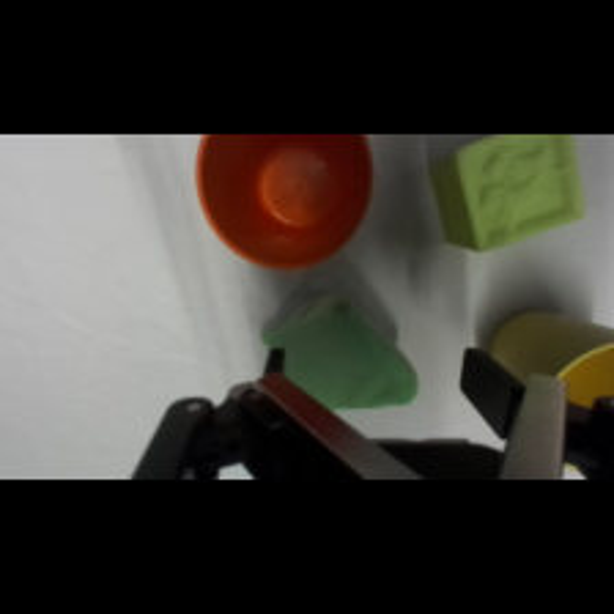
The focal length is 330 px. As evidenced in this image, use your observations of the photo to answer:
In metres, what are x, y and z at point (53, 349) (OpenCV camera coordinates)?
(-0.207, 0.031, 0.270)

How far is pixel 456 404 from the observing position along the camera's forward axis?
26.6 centimetres

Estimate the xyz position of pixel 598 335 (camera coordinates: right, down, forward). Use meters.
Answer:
(0.152, 0.013, 0.173)

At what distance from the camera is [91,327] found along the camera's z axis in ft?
0.861

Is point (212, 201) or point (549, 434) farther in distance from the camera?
point (212, 201)

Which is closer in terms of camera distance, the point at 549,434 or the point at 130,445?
the point at 549,434

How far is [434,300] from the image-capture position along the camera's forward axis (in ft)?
0.795

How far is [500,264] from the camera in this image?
23.3cm

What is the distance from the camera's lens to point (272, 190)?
22.4 cm

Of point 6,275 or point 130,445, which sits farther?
point 130,445

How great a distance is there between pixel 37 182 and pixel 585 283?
0.391m

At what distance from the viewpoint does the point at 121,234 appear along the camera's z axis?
0.787 ft

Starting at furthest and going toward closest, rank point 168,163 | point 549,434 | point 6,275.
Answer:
point 6,275 > point 168,163 > point 549,434

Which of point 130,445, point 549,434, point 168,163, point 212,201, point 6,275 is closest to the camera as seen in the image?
point 549,434

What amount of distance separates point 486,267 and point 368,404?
0.419 ft

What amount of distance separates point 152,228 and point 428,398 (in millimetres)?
247

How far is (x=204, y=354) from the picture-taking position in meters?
0.265

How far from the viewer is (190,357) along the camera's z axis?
266 mm

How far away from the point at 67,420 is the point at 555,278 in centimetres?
40.6

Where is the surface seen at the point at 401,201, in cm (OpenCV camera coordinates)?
(6.3, -7.4, 22.4)

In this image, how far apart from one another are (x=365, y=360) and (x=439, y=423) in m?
0.120

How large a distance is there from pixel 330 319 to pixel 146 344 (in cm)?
15.9

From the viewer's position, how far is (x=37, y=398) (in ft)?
0.933
